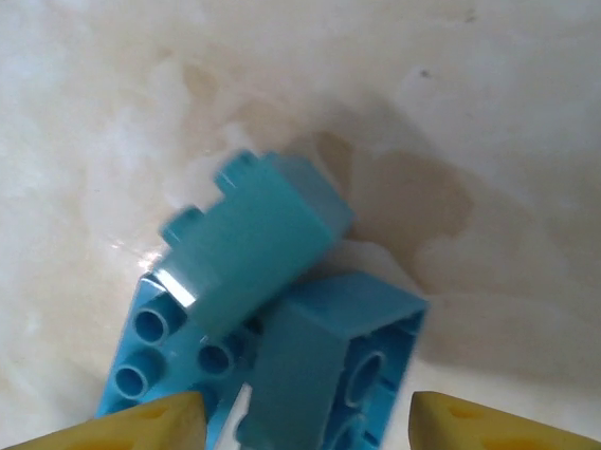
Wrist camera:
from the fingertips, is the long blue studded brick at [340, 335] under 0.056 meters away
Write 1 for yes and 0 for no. 1
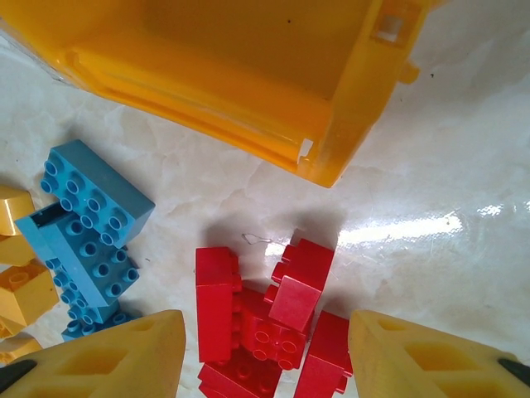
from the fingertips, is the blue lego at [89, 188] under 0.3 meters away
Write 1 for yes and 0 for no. 1
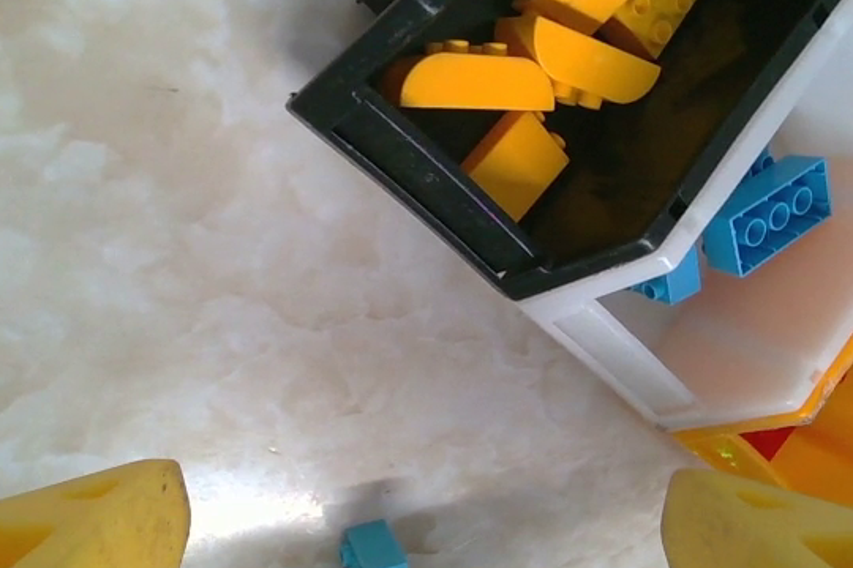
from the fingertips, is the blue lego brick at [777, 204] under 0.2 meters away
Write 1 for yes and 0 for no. 0
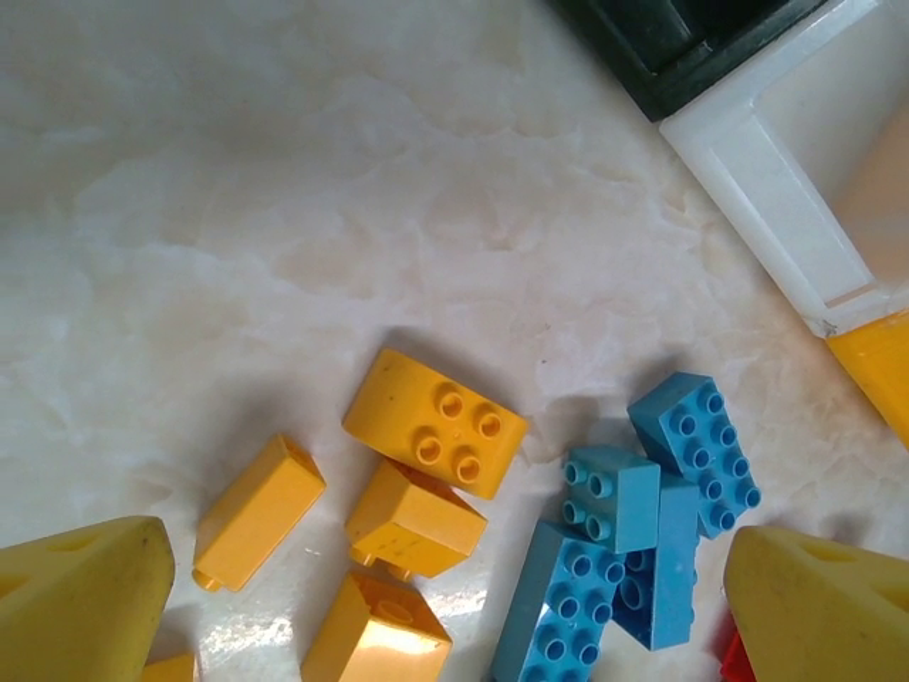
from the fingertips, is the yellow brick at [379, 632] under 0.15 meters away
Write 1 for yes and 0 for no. 1
